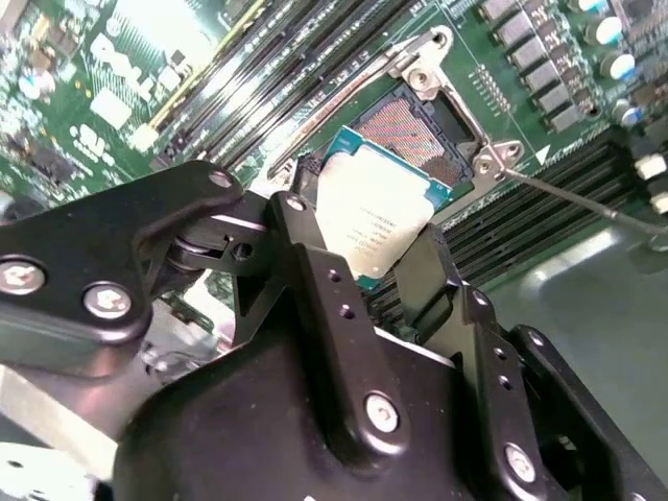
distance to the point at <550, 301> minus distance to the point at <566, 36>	1.8 inches
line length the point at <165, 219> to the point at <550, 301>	7.0 inches
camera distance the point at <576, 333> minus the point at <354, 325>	3.8 inches
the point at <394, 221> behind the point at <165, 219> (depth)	2.6 inches
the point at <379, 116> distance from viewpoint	6.5 inches
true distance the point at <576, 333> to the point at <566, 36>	4.6 inches
